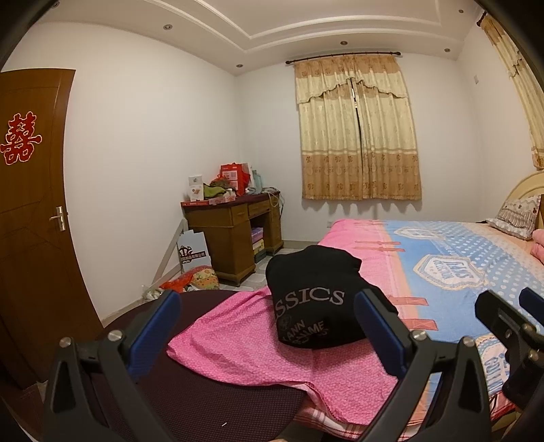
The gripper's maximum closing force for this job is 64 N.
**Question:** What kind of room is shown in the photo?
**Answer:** A bedroom

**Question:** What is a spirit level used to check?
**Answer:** A spirit level is used to check whether a surface is perfectly horizontal or vertical.

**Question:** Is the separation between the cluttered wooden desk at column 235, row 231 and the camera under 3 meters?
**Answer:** yes

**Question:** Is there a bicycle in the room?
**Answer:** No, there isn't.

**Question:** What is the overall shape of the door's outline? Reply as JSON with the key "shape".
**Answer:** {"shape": "rectangular"}

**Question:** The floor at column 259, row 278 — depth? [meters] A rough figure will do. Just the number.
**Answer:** 1.9

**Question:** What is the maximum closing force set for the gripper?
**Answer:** 64 N

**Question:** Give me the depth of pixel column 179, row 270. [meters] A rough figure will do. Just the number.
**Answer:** 1.8

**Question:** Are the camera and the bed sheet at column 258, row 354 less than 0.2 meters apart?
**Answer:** no

